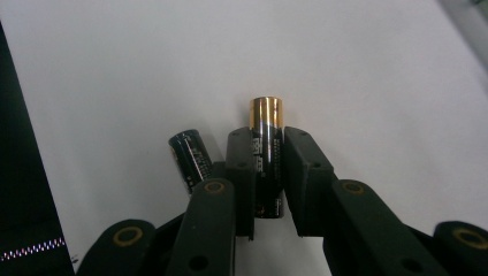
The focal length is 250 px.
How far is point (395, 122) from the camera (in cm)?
11.9
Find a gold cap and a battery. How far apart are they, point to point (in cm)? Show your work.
Gold cap: pixel (266, 106), depth ≈ 9.6 cm
Battery: pixel (193, 162), depth ≈ 10.4 cm
Offset across the image ≈ 3.7 cm
Depth offset = 10.4 − 9.6 = 0.8 cm
Distance = √(offset across the image² + depth offset²) = √(3.7² + 0.8²) = 3.8 cm
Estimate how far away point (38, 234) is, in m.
0.113
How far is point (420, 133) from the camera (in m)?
0.118
